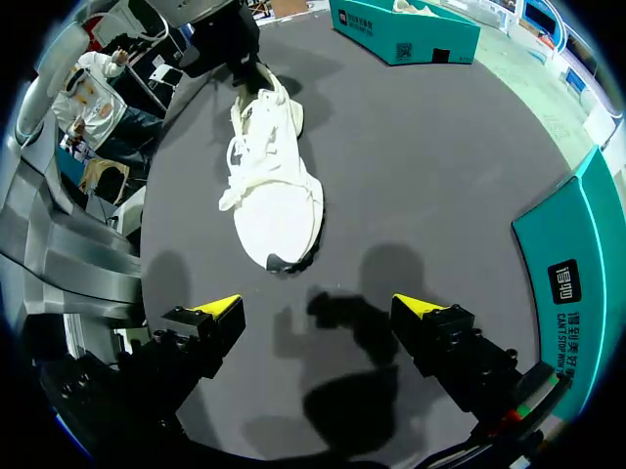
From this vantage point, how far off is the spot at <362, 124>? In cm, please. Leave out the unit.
29.3
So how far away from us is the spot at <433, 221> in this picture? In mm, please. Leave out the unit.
226
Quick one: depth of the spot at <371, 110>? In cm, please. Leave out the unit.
30.1
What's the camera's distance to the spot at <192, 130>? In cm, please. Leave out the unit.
38.3
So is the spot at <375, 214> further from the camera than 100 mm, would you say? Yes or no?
yes
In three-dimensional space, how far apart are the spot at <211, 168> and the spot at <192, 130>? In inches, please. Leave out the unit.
6.8
